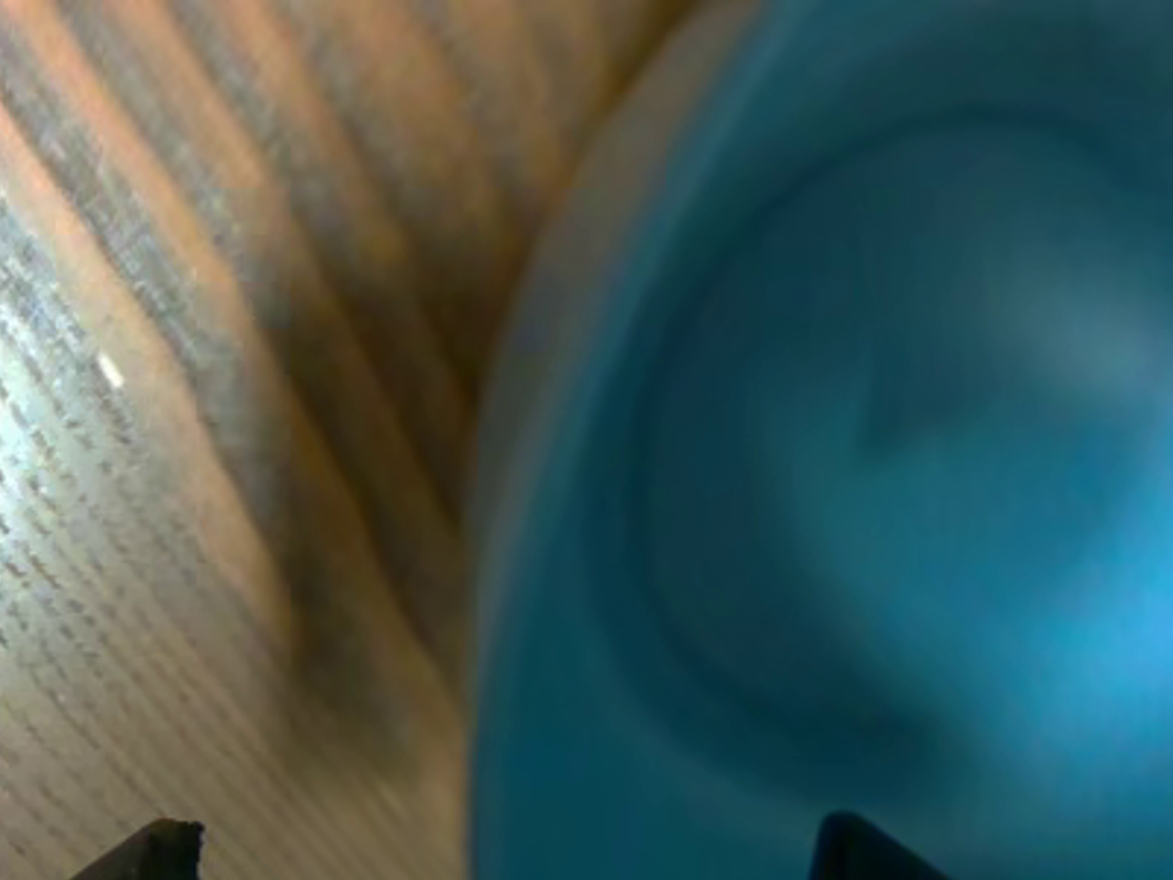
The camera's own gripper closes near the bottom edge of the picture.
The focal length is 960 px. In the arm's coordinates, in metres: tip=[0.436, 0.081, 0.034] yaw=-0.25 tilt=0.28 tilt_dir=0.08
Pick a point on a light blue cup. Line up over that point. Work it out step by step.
Light blue cup: at (942, 500)
Going straight down, the gripper lands at: (398, 662)
Error right in the picture ≈ 0.078 m
Error up in the picture ≈ 0.021 m
Picture right, in the arm's axes = (cos(yaw), sin(yaw)) = (cos(-0.25), sin(-0.25)) = (0.969, -0.247)
Picture up, in the arm's axes = (-sin(yaw), cos(yaw)) = (0.247, 0.969)
Move = error right × picture right + error up × picture up = 0.078 × (0.969, -0.247) + 0.021 × (0.247, 0.969) = (0.081, 0.001) m
New position = tip + move = (0.436, 0.081) + (0.081, 0.001) = (0.517, 0.082) m
Distance to move = √(0.081² + 0.001²) = 0.081 m
Lined up before the move (within 0.02 m)? 0.081 ≥ 0.02, so no
